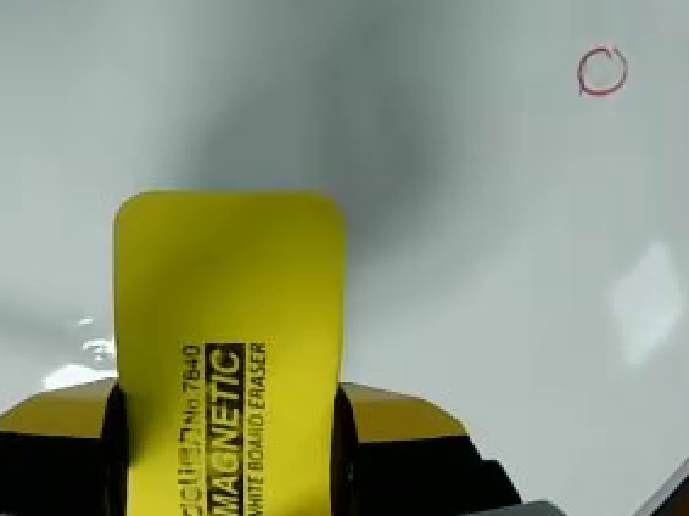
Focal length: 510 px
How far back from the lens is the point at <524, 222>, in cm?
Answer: The camera is 21.0 cm from the point at <524, 222>.
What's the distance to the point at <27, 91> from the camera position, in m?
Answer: Close to 0.157 m.
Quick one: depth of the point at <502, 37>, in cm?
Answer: About 19.8 cm from the camera.
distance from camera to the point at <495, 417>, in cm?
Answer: It's roughly 22.0 cm from the lens.
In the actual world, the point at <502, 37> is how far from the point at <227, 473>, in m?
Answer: approx 0.192 m
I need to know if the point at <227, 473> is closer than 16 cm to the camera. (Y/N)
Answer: Y
